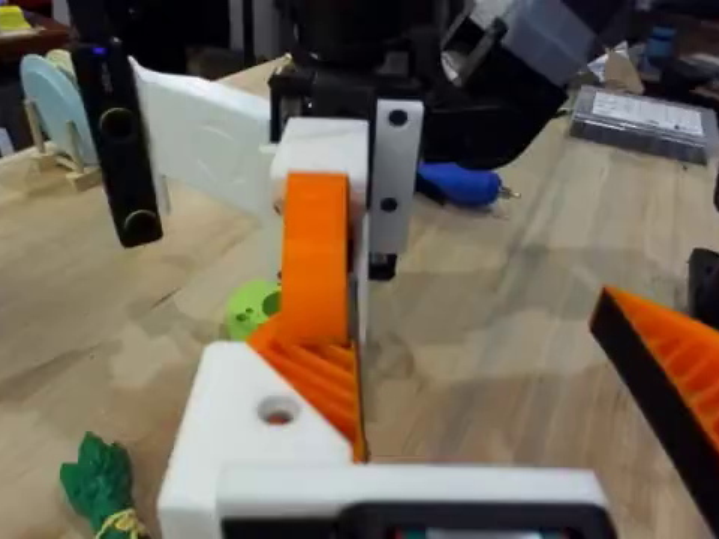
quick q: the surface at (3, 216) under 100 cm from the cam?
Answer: yes
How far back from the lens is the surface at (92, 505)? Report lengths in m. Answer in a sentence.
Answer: Looking through the camera, the surface at (92, 505) is about 0.272 m away.
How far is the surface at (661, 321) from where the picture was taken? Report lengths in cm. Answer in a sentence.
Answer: In this image, the depth of the surface at (661, 321) is roughly 14.8 cm.
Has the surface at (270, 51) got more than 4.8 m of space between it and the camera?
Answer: no
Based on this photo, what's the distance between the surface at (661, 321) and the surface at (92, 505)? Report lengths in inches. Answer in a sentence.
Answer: The actual distance between the surface at (661, 321) and the surface at (92, 505) is close to 10.7 in.
